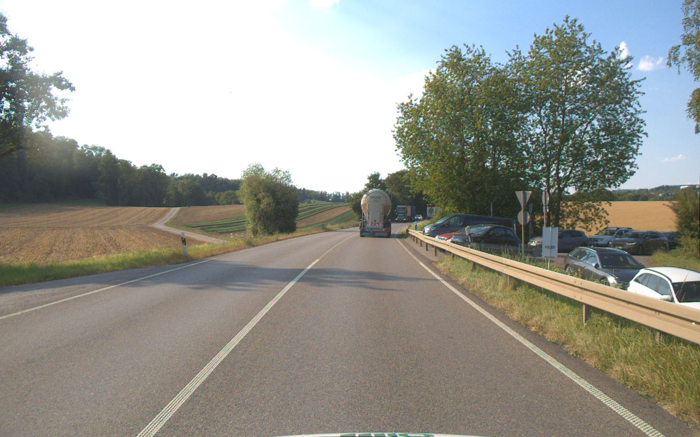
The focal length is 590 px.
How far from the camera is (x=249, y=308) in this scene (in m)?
9.84

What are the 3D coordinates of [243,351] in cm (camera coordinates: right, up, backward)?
(-128, -149, -672)

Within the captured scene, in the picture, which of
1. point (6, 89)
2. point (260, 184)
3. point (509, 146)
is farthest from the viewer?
point (260, 184)

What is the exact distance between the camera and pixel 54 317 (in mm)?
8946

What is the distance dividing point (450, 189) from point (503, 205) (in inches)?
185

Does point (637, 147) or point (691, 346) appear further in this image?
point (637, 147)

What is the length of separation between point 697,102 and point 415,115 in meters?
23.3

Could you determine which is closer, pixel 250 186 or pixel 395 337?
pixel 395 337

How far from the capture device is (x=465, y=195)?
1648 inches

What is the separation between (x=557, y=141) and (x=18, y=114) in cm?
3202

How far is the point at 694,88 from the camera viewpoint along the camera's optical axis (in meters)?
23.2

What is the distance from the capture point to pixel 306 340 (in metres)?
7.40

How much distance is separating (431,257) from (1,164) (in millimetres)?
18294

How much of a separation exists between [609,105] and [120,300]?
37.1 m

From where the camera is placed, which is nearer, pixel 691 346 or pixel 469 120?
pixel 691 346

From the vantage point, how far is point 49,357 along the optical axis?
6.41 metres

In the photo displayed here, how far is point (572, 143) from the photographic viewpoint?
3934 centimetres

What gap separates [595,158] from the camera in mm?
39850

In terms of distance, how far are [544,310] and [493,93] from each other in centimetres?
3235

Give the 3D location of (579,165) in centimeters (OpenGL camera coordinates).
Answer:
(1462, 310, -3846)

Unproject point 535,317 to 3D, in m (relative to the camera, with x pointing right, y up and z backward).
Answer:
(2.84, -1.54, -9.28)

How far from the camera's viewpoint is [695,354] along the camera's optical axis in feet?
17.9

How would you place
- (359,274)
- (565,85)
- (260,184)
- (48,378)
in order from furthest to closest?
(260,184), (565,85), (359,274), (48,378)
